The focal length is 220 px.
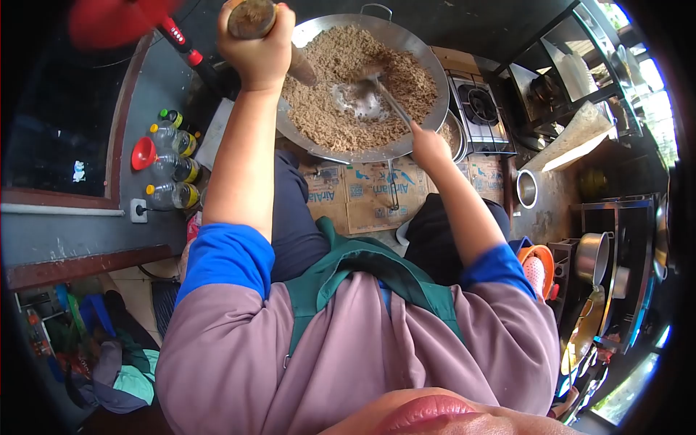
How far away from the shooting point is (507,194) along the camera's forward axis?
911mm

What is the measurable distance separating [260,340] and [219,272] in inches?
3.46

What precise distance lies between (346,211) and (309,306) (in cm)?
67.4

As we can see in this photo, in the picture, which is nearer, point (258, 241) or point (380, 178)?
point (258, 241)

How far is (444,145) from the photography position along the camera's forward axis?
0.400 m

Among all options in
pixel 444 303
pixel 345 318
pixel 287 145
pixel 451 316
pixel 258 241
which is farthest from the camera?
pixel 287 145

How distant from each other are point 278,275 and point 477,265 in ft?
1.087

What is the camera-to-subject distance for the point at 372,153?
2.054 ft

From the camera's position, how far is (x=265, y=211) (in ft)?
1.006

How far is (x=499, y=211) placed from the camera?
43.8 cm

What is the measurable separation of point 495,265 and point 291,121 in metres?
0.644

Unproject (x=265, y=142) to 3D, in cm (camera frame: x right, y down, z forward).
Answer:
(-9.5, -9.0, 25.5)

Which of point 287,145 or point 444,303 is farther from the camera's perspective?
point 287,145

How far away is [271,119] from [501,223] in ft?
1.689

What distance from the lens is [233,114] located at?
0.727 ft

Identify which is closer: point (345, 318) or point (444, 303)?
point (345, 318)

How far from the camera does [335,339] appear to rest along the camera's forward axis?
164 millimetres

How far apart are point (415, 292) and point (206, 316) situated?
0.714 ft

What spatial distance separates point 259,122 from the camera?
0.229 metres

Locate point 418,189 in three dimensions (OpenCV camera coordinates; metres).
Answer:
(0.315, -0.110, 0.900)

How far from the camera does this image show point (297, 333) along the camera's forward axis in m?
0.182

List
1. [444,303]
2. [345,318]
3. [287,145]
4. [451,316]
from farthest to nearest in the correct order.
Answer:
1. [287,145]
2. [444,303]
3. [451,316]
4. [345,318]

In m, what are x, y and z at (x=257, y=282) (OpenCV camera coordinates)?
(-0.096, 0.074, 0.229)
